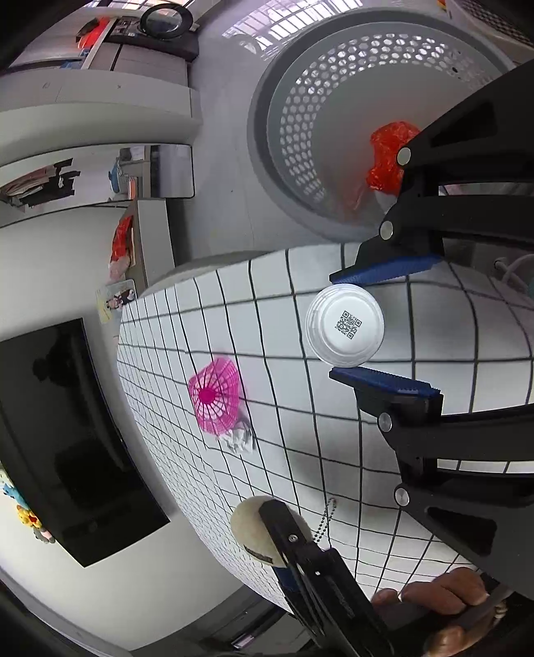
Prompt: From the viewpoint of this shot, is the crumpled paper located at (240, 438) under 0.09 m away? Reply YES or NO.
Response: NO

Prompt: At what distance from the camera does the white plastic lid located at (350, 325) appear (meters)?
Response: 0.119 m

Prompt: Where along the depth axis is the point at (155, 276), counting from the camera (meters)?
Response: 1.179 m

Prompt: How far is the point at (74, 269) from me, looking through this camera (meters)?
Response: 1.000 m

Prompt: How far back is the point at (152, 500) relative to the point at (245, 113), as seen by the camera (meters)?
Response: 0.199 m

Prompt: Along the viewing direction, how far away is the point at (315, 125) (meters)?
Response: 0.232 m

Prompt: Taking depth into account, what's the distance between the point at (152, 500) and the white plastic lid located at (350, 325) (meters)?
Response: 1.732 m

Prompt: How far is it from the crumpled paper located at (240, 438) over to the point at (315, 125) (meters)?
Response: 0.365 m

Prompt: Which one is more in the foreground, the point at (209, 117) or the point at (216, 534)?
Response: the point at (216, 534)

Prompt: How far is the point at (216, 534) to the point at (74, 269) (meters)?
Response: 1.375 m

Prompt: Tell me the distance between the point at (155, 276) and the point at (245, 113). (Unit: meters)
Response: 1.000 m

